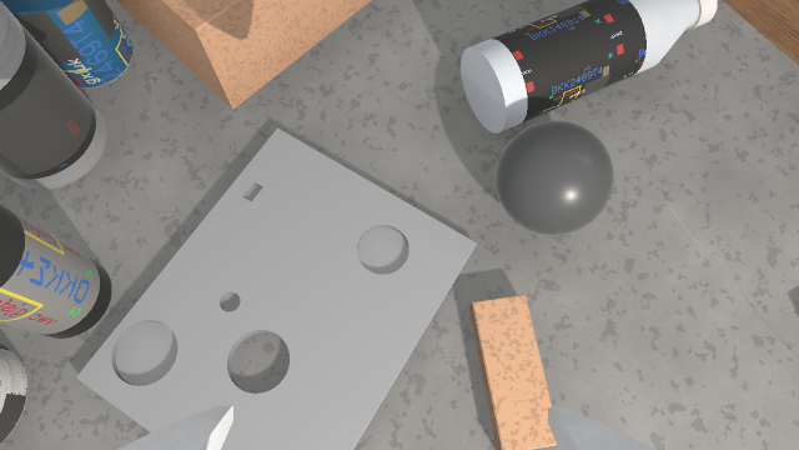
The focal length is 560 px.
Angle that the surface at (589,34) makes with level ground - 13°
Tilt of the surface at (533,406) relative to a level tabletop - 0°
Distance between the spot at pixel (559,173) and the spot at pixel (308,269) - 15.2 cm
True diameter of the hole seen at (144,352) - 3.6 cm
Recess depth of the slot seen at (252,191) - 0.4 cm
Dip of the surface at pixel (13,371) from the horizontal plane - 90°
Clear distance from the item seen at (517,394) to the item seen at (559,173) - 3.6 cm
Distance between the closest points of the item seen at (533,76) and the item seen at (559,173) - 1.1 cm
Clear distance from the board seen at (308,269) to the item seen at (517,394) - 1.5 cm
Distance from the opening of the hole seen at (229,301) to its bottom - 0.6 cm
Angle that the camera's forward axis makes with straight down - 21°
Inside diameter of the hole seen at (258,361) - 3.5 cm
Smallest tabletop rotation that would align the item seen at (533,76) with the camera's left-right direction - 26°
